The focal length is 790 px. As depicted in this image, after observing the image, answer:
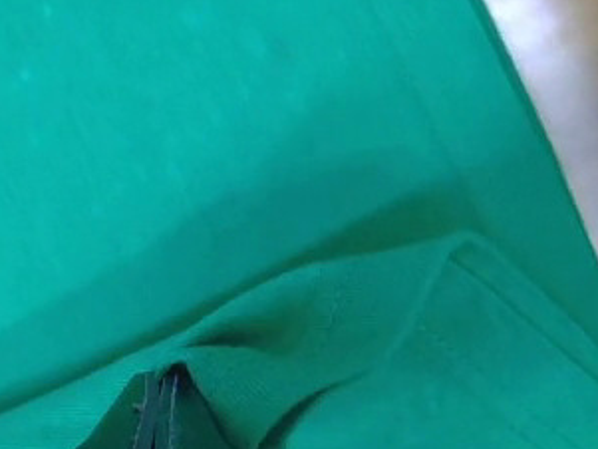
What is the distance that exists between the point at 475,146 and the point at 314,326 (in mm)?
57

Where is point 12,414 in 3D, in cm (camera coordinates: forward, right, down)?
(21.9, -8.4, 5.6)

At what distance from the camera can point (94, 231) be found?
208mm

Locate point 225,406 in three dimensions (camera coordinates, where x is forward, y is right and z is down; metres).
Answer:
(0.190, -0.018, 0.045)

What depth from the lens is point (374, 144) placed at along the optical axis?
0.19 m

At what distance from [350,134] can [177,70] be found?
0.05m

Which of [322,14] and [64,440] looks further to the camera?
[64,440]

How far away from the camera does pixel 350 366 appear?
19.7cm

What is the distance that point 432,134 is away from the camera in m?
0.19

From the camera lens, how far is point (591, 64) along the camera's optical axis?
0.18 meters

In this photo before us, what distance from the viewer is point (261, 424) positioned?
0.651 feet

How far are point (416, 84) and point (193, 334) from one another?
8.3 cm

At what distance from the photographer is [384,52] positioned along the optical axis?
0.19 meters

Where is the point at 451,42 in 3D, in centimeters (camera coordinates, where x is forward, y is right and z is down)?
(18.9, 3.4, -4.1)

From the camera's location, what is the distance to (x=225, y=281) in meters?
0.20

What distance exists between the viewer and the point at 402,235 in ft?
0.64

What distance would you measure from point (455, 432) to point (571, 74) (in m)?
0.09

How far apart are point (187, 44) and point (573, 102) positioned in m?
0.09

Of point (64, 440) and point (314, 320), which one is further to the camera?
point (64, 440)
